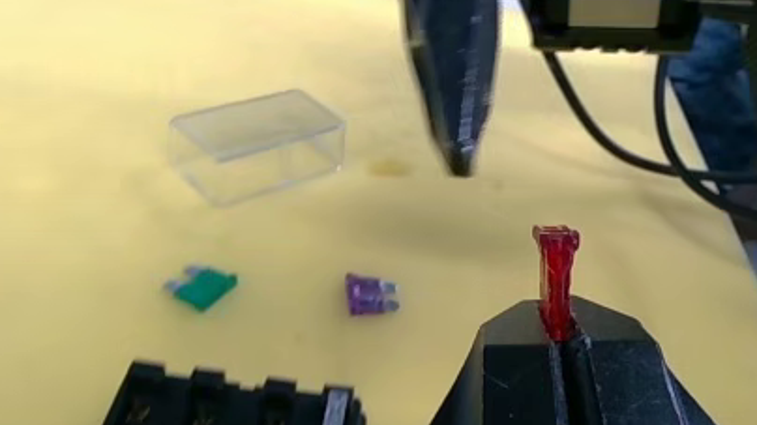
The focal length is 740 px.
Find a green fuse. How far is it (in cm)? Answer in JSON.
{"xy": [203, 287], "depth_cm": 24.6}
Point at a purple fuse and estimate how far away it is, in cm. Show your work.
Pixel: (370, 296)
Edge pixels: (347, 295), (396, 291)
Span in the image = sqrt((396 - 347)**2 + (295 - 291)**2) = 49 px
True span ~ 1.8 cm
Depth = focal length * true span / span in the image = 740 * 1.8 / 49 = 27.2 cm
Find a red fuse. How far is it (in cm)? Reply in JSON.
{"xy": [557, 240], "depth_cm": 9.1}
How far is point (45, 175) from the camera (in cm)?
28.0
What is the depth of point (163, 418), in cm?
17.6
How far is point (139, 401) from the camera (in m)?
0.179
